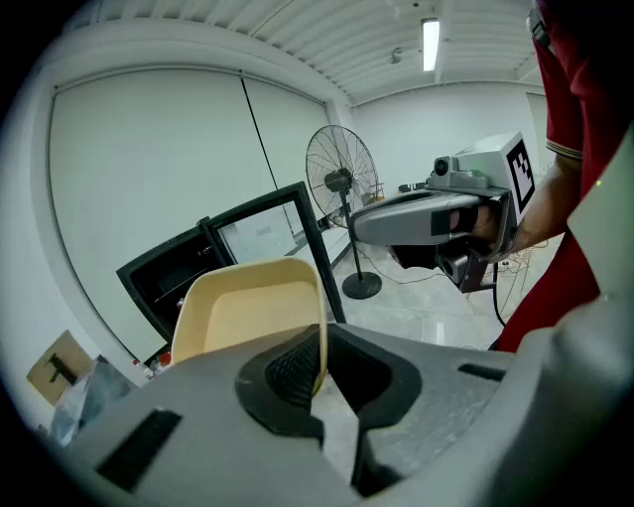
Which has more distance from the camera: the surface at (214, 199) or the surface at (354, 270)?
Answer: the surface at (354, 270)
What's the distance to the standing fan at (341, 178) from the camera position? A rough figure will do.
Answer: 1.1m
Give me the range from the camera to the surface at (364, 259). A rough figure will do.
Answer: 2.0m
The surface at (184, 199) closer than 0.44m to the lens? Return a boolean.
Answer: false
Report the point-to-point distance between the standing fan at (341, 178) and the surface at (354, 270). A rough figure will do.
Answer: 1.2m
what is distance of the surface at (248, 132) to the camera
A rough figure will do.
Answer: 1.2m
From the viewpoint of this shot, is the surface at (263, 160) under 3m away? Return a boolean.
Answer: true
